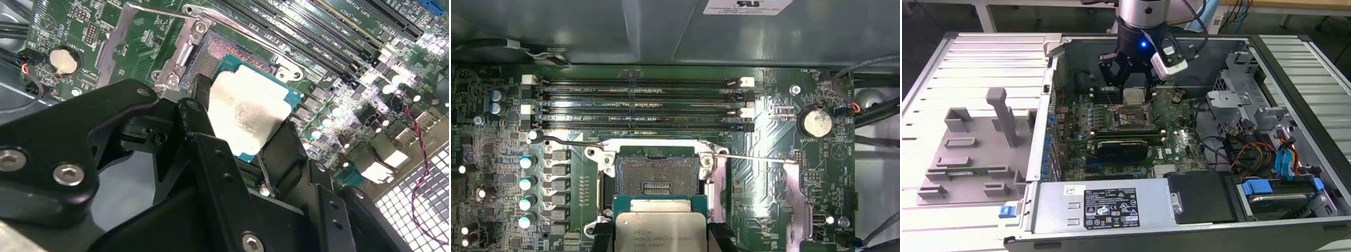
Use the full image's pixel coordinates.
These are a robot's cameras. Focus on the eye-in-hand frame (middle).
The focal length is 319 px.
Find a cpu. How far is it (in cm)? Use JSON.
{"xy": [660, 249], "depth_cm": 14.4}
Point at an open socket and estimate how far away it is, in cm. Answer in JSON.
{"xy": [657, 174], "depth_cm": 22.7}
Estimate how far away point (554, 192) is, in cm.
23.0
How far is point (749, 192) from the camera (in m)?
0.23
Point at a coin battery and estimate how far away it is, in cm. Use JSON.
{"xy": [815, 122], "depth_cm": 22.5}
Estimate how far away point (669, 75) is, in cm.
23.1
